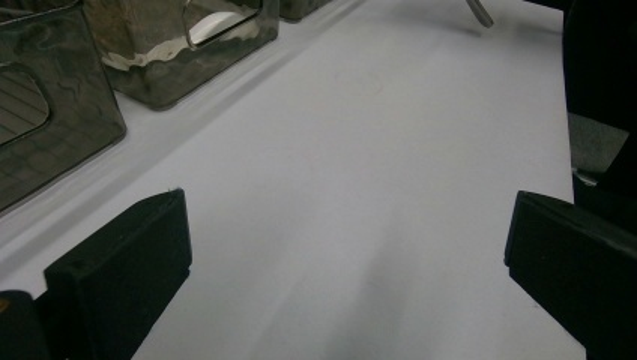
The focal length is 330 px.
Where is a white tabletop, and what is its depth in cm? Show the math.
Position in the image: (361, 149)
Opposite edges: (59, 179), (570, 179)
Apparent size = 570 − 59 = 511 px
True size ≈ 31.4 cm
Depth = focal length × true size / apparent size = 330 × 31.4 / 511 = 20.3 cm
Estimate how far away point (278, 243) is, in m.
0.16
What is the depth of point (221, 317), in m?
0.14
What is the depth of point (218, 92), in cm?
24.3
